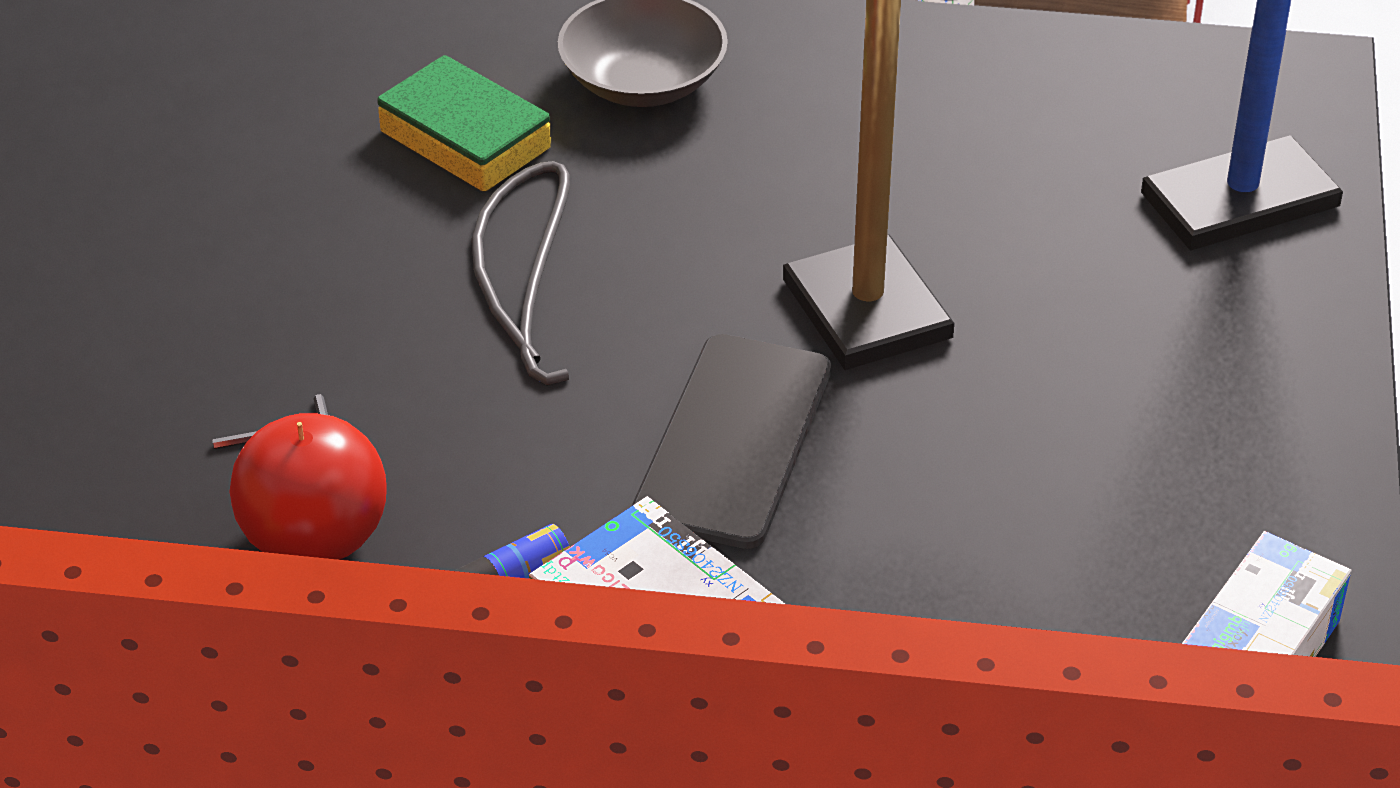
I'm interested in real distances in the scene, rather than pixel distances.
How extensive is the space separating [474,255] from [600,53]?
19.8 cm

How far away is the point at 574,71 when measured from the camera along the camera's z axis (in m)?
1.676

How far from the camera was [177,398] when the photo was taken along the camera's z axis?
1.517 m

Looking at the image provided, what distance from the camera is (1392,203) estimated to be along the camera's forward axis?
2.975 metres

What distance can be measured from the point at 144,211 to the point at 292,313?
5.07 inches

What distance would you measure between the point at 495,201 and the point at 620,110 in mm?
115

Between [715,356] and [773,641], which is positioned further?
[715,356]

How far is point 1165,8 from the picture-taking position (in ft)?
10.499

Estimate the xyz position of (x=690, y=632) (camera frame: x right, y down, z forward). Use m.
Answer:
(-0.002, 0.061, 0.723)

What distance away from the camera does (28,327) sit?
5.112ft

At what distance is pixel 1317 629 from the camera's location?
1361 millimetres

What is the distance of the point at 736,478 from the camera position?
57.55 inches

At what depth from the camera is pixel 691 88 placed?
65.93 inches

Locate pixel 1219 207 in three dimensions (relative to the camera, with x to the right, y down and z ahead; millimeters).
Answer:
(295, -106, 1608)

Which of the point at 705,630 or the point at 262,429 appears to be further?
the point at 262,429

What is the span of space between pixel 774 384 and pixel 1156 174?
0.280 meters

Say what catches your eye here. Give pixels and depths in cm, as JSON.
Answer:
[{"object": "bowl", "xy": [642, 49], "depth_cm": 173.5}]

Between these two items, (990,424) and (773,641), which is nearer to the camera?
(773,641)
